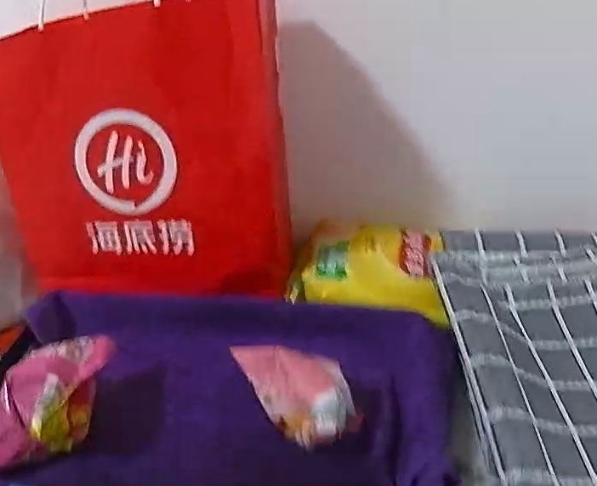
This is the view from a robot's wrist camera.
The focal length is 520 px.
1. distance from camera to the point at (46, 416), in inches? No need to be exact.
11
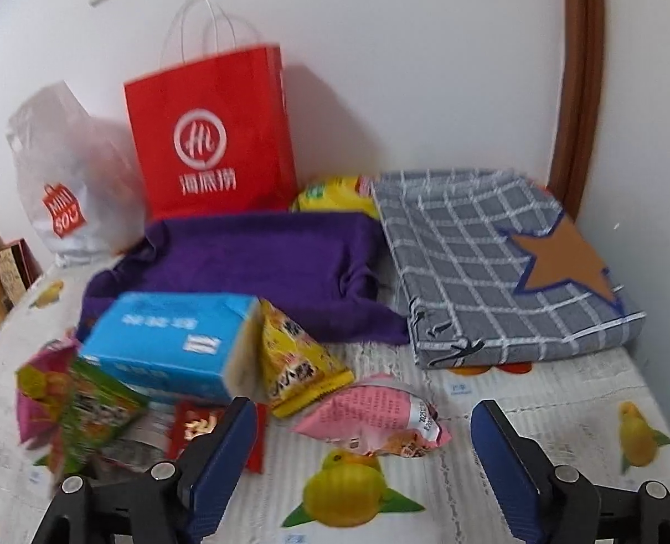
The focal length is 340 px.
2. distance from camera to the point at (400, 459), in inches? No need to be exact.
8
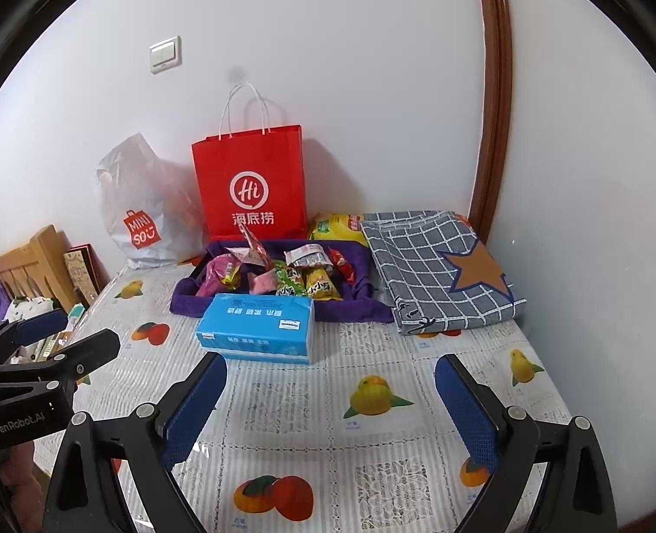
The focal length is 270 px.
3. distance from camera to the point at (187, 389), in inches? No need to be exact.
3
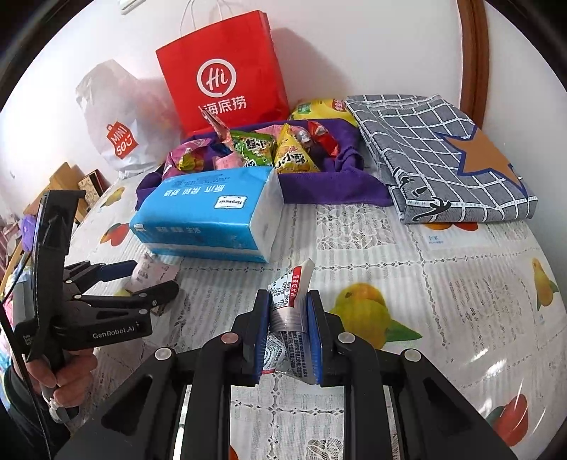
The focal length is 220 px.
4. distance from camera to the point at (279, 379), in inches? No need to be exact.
5
